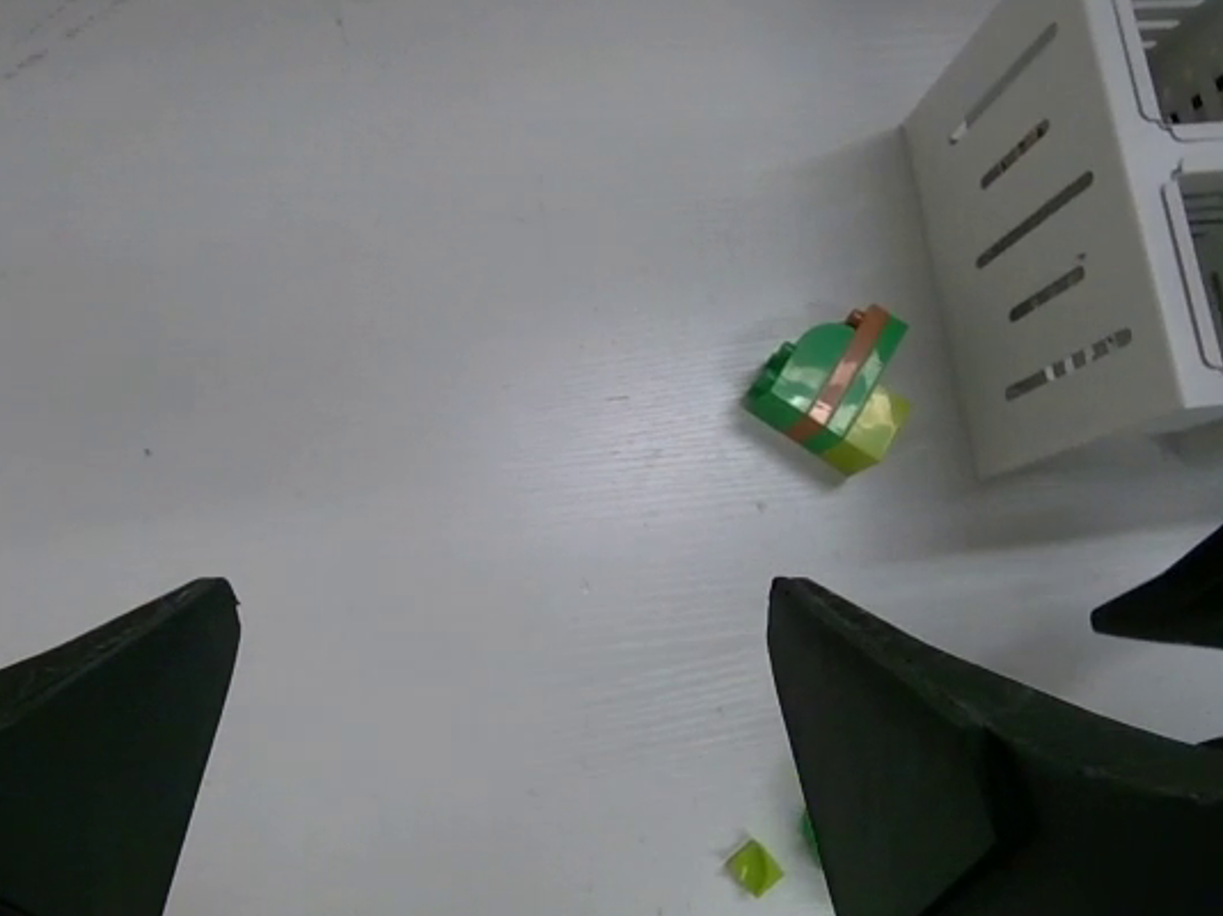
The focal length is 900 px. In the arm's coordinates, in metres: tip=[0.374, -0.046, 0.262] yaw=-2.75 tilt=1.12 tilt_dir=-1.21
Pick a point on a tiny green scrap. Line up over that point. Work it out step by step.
Tiny green scrap: at (750, 864)
Where the gripper would land: (476, 664)
Offset right in the picture ~ 0.117 m
Offset up in the picture ~ -0.084 m
Picture right, in the arm's axes = (cos(yaw), sin(yaw)) = (cos(-2.75), sin(-2.75)) = (-0.924, -0.382)
Picture up, in the arm's axes = (-sin(yaw), cos(yaw)) = (0.382, -0.924)
Move = offset right * picture right + offset up * picture up = 0.117 * (-0.924, -0.382) + (-0.084) * (0.382, -0.924) = (-0.140, 0.033) m
Target = tip + move = (0.374, -0.046) + (-0.140, 0.033) = (0.234, -0.013) m
Length of the move = sqrt((-0.140)**2 + 0.033**2) = 0.144 m
Already lined up (within 0.02 m)? 0.144 >= 0.02, so no
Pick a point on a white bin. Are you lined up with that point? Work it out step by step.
White bin: at (1086, 136)
Where the gripper would land: (476, 664)
Offset right in the picture ~ 0.223 m
Offset up in the picture ~ 0.187 m
Picture right, in the arm's axes = (cos(yaw), sin(yaw)) = (cos(-2.75), sin(-2.75)) = (-0.924, -0.382)
Picture up, in the arm's axes = (-sin(yaw), cos(yaw)) = (0.382, -0.924)
Move = offset right * picture right + offset up * picture up = 0.223 * (-0.924, -0.382) + 0.187 * (0.382, -0.924) = (-0.135, -0.258) m
Target = tip + move = (0.374, -0.046) + (-0.135, -0.258) = (0.239, -0.304) m
Length of the move = sqrt((-0.135)**2 + (-0.258)**2) = 0.291 m
Lined up (within 0.02 m)? 0.291 >= 0.02, so no
